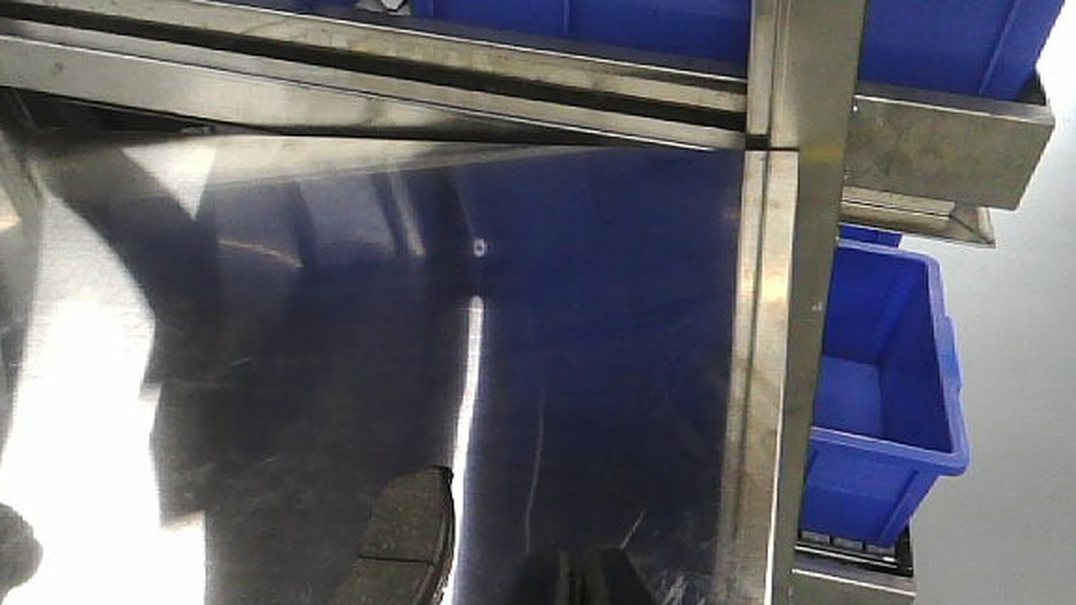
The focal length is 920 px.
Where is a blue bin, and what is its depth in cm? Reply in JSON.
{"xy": [880, 323], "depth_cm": 122.7}
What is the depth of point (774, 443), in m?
0.414
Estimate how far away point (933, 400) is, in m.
1.024
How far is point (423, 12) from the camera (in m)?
0.679
